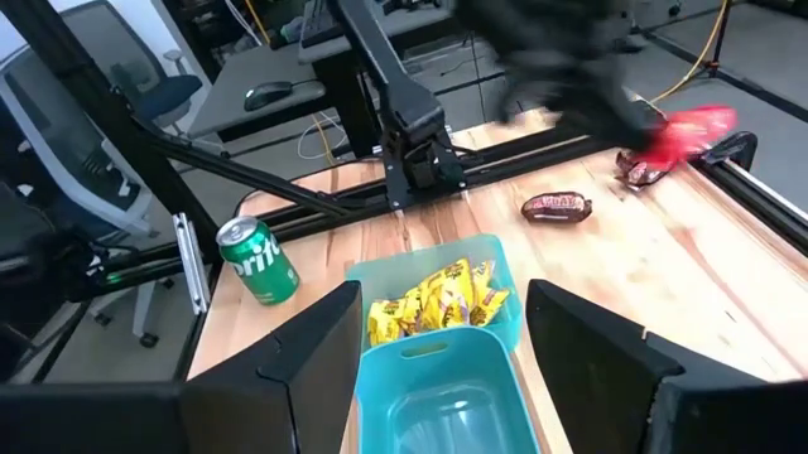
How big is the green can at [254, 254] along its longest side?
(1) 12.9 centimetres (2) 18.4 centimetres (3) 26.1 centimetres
1
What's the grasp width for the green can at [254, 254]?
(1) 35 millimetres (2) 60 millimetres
2
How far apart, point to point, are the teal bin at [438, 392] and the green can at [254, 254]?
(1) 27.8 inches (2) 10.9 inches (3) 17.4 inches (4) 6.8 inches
2
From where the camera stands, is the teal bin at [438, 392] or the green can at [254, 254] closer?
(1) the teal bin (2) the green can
1
